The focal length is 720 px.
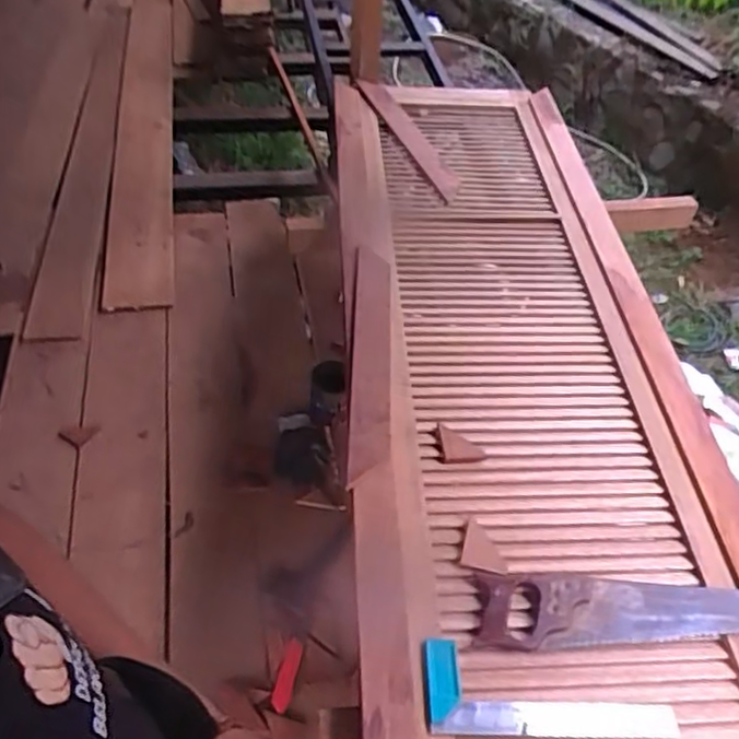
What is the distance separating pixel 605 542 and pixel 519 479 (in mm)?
154

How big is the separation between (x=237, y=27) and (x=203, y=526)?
1581 millimetres

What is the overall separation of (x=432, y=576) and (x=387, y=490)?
0.457ft

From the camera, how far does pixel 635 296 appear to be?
139.4 cm

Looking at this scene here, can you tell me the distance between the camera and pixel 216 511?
156.8 centimetres

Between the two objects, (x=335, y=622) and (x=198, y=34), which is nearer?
(x=335, y=622)

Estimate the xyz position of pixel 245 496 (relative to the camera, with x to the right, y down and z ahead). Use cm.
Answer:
(-27.7, 28.4, 159.8)

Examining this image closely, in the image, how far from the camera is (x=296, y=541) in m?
1.535

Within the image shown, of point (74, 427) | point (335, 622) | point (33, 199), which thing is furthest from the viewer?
point (33, 199)

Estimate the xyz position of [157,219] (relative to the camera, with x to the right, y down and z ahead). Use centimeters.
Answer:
(-58.6, -41.6, 198.3)

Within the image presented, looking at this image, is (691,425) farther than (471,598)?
Yes

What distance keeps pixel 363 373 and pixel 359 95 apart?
33.64 inches

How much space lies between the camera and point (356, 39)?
2.626 meters

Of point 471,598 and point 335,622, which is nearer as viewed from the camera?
point 471,598

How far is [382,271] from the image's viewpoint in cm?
134.3

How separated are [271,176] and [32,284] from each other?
2.549ft

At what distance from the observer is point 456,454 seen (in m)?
1.136

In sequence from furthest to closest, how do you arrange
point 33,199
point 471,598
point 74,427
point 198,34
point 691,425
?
point 198,34
point 33,199
point 74,427
point 691,425
point 471,598

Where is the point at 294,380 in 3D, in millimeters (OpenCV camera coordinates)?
(-187, 29, 1789)

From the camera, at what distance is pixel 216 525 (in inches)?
60.92

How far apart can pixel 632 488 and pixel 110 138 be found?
1.788 metres

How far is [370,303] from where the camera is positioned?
4.249 ft

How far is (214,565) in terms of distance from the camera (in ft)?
4.857
